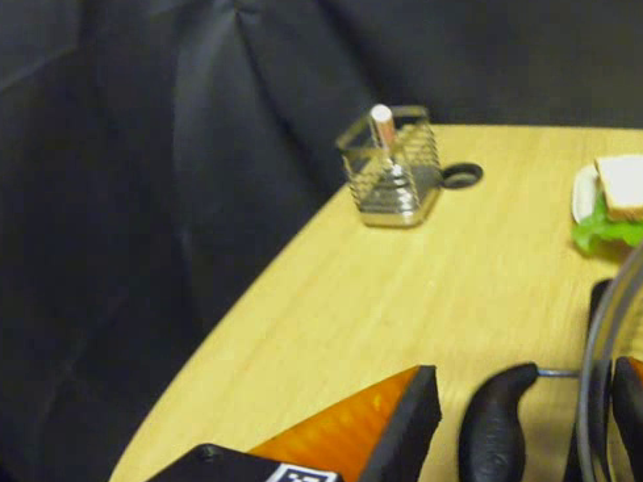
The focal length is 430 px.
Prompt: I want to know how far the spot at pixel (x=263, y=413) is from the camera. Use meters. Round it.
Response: Around 0.28 m

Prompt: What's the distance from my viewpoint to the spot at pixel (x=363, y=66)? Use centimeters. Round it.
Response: Around 63 cm

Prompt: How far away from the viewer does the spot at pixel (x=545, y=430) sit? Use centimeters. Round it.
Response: Around 19 cm

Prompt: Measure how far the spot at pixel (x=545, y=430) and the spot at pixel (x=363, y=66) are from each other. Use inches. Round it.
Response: Around 25 in

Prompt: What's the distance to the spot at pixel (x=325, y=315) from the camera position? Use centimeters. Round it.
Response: Around 34 cm

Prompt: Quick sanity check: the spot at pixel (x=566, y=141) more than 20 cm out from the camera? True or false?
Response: True

